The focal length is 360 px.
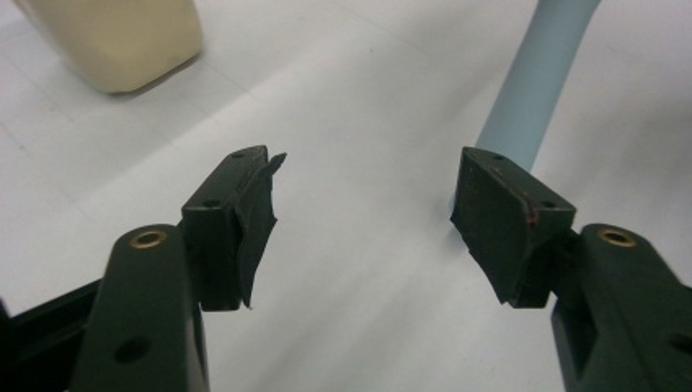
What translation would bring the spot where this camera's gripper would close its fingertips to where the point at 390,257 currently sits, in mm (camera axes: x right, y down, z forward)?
(19, 37, 80)

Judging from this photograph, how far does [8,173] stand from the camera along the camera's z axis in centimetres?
20.0

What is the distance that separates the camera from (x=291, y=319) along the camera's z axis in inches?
6.65

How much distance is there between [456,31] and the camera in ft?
0.944

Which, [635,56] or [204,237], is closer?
[204,237]

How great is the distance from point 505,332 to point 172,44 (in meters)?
0.257

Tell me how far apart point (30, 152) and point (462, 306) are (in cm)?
26.0

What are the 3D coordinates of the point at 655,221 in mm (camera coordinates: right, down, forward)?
(181, 15, 206)

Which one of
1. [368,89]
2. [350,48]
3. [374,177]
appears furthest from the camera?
[350,48]

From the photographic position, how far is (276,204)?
199 mm

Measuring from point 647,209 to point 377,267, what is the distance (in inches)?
6.63

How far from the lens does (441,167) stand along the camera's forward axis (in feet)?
0.716

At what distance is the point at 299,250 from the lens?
0.612ft

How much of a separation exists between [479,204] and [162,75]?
0.775 ft

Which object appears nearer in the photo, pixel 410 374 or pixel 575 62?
pixel 410 374

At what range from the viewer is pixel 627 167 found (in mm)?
226

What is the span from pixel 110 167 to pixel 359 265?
0.511 feet

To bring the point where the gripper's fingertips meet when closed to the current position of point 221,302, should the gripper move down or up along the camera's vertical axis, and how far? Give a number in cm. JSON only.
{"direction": "down", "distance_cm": 2.9}

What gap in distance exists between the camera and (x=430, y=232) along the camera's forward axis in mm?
195

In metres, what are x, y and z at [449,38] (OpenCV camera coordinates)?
(0.083, -0.126, 0.282)

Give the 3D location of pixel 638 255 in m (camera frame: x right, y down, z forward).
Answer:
(0.056, 0.011, 0.067)

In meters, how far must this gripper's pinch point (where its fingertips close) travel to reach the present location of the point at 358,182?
0.102

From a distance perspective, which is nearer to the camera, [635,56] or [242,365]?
[242,365]

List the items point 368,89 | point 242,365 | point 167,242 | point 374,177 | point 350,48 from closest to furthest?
point 167,242 < point 242,365 < point 374,177 < point 368,89 < point 350,48

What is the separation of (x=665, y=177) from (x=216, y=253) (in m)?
0.274

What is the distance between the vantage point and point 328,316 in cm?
17.1

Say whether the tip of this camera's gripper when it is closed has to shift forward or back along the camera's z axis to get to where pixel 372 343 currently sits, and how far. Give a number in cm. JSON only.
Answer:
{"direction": "forward", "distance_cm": 5.8}
